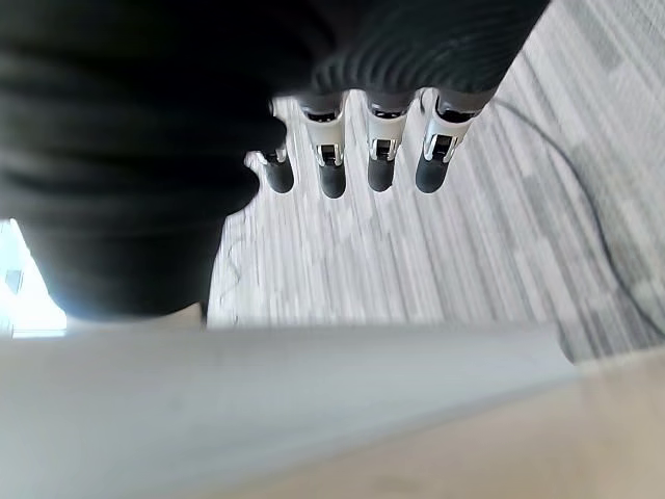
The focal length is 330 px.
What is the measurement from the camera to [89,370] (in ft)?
0.704

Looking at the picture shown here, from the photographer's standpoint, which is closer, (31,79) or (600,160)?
(31,79)

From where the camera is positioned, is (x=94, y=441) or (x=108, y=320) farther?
(x=94, y=441)

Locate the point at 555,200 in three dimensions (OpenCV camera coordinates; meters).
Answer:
(0.478, -0.128, 0.658)

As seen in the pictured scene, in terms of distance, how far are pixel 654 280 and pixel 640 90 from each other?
32.8 cm

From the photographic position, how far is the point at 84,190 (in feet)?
0.150

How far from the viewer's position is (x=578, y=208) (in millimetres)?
623

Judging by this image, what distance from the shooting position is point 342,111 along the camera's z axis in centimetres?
13.9

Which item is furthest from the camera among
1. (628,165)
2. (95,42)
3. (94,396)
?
(628,165)

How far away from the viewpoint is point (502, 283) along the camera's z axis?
731 millimetres

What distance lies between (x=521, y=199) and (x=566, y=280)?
0.194 m

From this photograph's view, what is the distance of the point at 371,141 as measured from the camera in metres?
0.164

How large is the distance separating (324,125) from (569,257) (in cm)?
69.6

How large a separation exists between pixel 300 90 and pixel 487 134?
0.880 m

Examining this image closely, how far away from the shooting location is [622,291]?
55.6cm

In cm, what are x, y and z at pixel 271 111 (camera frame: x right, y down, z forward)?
(-0.7, -2.6, 5.6)

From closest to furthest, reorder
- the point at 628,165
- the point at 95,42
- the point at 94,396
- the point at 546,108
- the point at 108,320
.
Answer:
1. the point at 95,42
2. the point at 108,320
3. the point at 94,396
4. the point at 628,165
5. the point at 546,108

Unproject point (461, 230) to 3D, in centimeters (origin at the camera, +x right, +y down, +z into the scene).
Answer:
(36.7, -8.5, 82.6)

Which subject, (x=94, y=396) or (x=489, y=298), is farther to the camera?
(x=489, y=298)

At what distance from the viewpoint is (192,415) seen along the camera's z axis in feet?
0.873

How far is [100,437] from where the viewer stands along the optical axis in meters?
0.225

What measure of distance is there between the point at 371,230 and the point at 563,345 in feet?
2.030

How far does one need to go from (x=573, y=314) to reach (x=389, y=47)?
0.742 m
